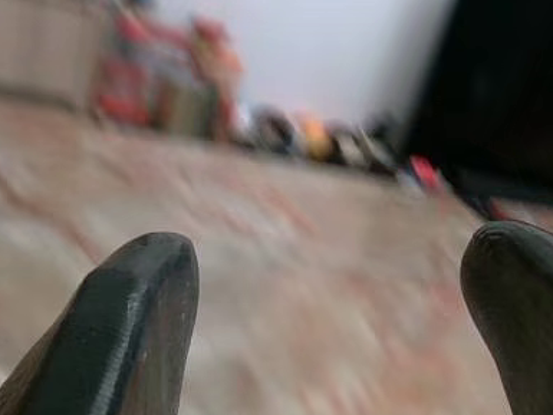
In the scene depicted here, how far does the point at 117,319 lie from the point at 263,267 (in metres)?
0.530

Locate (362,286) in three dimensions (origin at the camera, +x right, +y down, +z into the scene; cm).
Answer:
(9.0, 8.3, 60.9)

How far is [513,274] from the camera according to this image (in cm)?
8.7

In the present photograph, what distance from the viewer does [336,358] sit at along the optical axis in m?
0.463

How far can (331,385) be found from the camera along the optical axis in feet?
1.399

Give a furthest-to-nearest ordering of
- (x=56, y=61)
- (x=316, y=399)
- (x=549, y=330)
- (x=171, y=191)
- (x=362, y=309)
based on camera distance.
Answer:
(x=56, y=61), (x=171, y=191), (x=362, y=309), (x=316, y=399), (x=549, y=330)

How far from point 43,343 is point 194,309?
0.037 m

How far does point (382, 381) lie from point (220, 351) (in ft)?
0.415

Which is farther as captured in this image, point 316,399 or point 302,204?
point 302,204

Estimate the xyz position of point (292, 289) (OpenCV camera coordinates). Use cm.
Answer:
(1.5, 7.9, 56.5)

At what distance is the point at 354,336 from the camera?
1.651 ft

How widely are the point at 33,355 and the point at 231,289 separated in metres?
0.470

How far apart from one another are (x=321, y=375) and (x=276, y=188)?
478 mm

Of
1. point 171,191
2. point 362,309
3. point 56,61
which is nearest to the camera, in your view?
point 362,309

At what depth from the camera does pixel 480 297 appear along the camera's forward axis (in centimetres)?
9.9

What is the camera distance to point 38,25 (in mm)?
931

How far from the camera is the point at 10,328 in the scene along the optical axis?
401 millimetres

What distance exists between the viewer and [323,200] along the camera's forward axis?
891mm

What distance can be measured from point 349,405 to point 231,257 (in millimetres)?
232

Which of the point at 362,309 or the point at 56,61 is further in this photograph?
the point at 56,61

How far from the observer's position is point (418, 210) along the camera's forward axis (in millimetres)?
976

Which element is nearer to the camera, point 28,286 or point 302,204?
point 28,286

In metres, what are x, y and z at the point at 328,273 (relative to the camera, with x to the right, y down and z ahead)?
(0.055, 0.071, 0.621)
